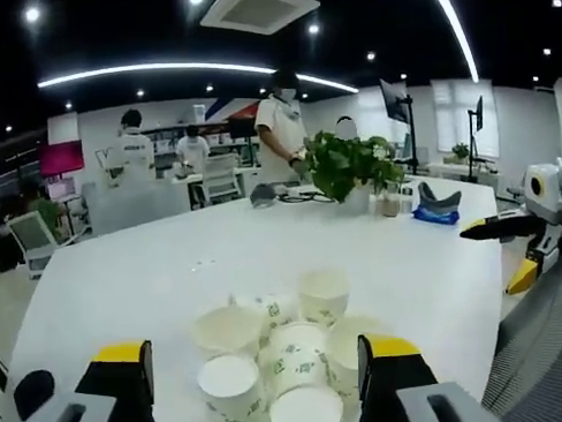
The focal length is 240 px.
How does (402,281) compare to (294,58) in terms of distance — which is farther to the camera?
(294,58)

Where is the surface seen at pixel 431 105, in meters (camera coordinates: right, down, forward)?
(3.534, -2.457, 4.479)

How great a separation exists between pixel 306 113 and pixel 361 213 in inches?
255.88

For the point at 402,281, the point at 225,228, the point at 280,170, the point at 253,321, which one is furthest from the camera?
the point at 280,170

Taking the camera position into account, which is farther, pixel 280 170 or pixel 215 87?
pixel 215 87

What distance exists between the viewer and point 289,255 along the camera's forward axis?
584 millimetres

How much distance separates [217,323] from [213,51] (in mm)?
4085

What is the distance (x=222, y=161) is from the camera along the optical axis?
3.04m

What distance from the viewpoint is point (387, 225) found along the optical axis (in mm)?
737

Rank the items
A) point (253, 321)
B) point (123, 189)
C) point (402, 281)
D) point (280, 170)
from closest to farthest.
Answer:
point (253, 321) < point (402, 281) < point (123, 189) < point (280, 170)

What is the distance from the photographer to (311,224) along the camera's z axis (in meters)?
0.80

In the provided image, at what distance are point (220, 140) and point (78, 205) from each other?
3387 millimetres

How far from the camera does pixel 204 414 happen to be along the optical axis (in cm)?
18.4

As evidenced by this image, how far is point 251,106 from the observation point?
5.85 m

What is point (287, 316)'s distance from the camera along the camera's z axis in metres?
0.30

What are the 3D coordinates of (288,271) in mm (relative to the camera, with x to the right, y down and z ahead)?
(17, 127, 506)

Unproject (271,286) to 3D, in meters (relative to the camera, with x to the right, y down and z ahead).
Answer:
(-0.017, 0.144, 0.451)

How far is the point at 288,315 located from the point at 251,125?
13.708 feet

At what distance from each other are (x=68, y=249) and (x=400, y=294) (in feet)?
3.65

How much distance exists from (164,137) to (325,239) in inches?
192.27

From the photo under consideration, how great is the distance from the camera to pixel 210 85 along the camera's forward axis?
4886 mm

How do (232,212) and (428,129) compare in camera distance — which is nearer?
(232,212)

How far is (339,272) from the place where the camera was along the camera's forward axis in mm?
327
